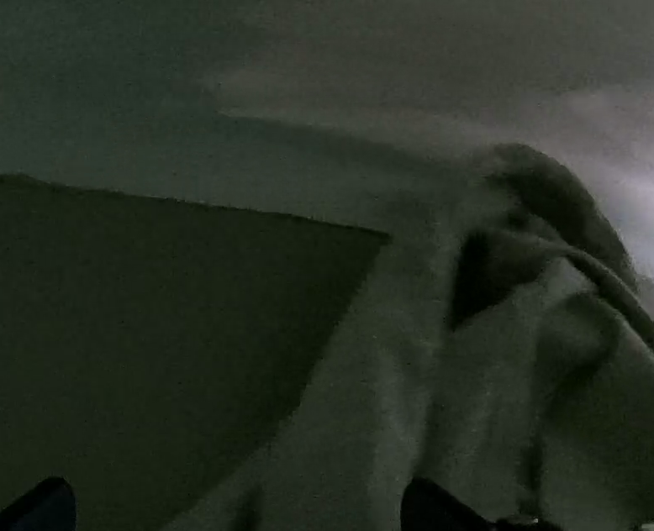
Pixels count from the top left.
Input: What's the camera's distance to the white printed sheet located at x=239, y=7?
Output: 21.4 centimeters
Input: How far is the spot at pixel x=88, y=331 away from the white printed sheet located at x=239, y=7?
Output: 12.7 centimeters
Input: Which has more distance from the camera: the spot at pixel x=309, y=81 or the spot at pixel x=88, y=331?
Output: The spot at pixel x=309, y=81
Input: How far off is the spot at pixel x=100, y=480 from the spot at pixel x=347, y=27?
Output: 18.1 centimeters
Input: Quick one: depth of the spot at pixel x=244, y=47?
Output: 22.8 centimeters
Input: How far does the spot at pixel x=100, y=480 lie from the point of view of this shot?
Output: 15.3 centimeters
